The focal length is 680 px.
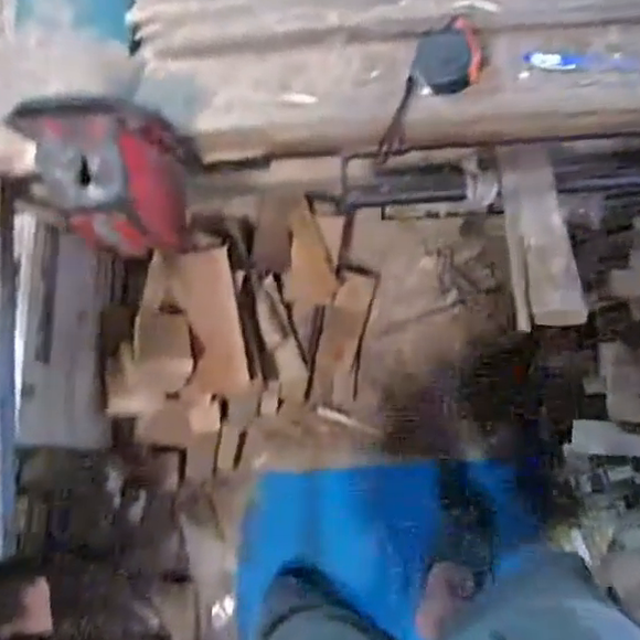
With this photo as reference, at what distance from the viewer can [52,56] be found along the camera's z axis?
0.812 meters

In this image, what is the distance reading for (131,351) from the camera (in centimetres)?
121.8

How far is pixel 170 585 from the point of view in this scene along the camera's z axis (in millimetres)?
1321

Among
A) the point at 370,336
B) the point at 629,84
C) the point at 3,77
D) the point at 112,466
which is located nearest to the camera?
the point at 629,84

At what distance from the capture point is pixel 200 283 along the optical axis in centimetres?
130.5

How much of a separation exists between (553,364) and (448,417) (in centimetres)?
23.8

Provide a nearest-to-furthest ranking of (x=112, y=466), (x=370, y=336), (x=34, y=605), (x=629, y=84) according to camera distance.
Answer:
(x=629, y=84) → (x=34, y=605) → (x=112, y=466) → (x=370, y=336)

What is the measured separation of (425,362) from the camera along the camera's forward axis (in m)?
1.393

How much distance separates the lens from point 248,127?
758 millimetres

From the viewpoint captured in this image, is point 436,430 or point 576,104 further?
point 436,430

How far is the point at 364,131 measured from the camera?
778 mm

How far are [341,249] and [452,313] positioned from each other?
10.48 inches

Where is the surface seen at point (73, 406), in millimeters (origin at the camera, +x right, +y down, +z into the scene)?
(-418, 148, 1220)

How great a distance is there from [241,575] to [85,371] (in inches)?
19.45

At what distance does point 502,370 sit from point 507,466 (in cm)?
18.9

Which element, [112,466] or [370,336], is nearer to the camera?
[112,466]

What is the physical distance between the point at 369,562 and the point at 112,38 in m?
1.041

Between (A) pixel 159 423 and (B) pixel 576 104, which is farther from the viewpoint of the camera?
(A) pixel 159 423

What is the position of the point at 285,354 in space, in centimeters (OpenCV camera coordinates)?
(-6.3, 6.8, 134.3)

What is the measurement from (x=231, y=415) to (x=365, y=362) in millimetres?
289

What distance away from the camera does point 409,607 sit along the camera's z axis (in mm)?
1317

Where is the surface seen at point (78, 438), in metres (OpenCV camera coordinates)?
(-0.410, 0.204, 1.226)

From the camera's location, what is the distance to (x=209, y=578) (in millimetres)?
1341
